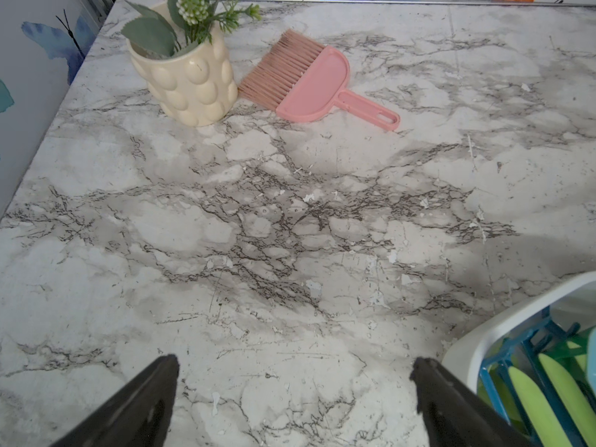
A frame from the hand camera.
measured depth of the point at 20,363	8.7 inches
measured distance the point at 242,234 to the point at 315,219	3.0 inches
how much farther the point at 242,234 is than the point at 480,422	7.7 inches
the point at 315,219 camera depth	10.2 inches
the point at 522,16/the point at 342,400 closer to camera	the point at 342,400
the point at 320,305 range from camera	9.1 inches
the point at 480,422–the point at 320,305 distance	6.8 inches
